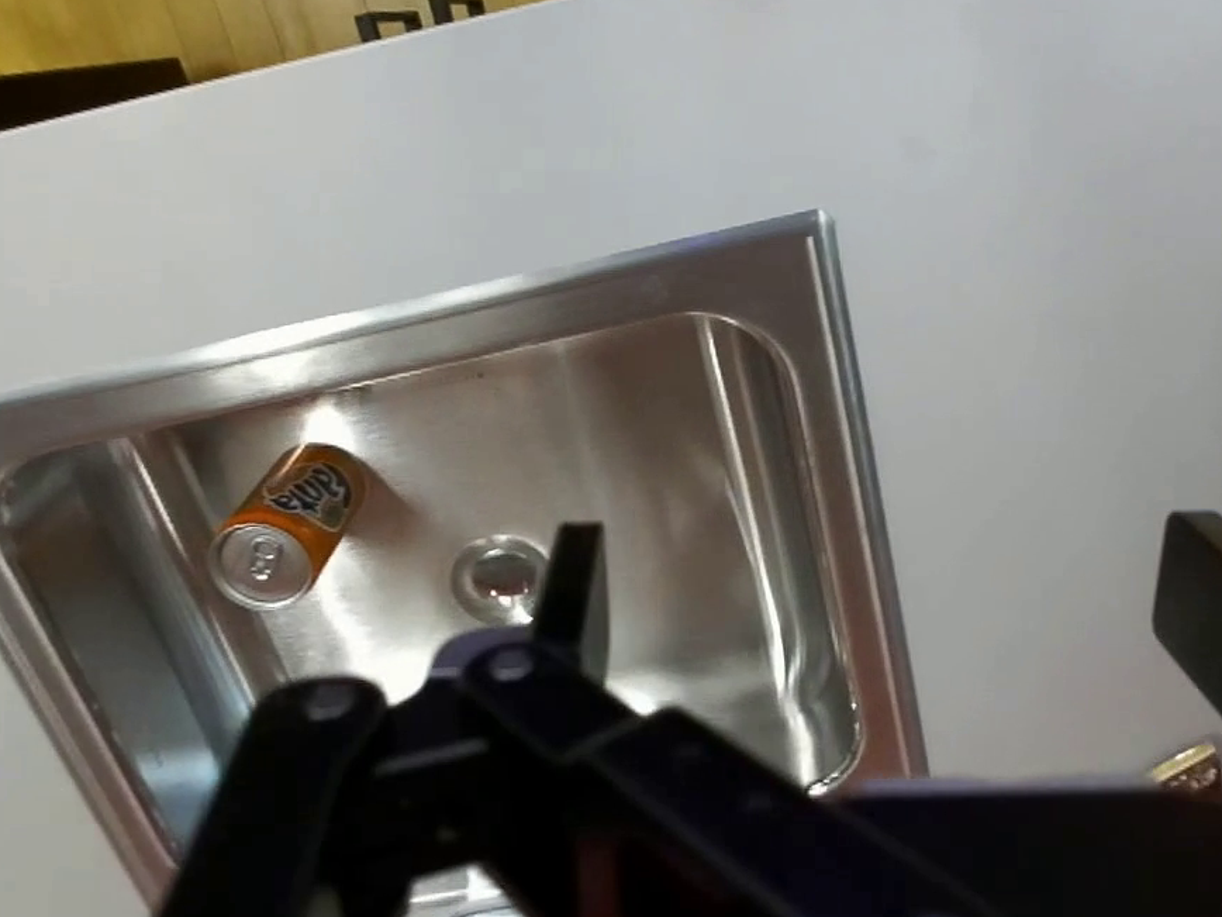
Need the can's length. Give it in centimetres.
Approx. 11 cm.
What's the actual width across the can? Give it in centimetres.
Approx. 6 cm.
please estimate depth for the can
Give it in centimetres.
Approx. 55 cm.
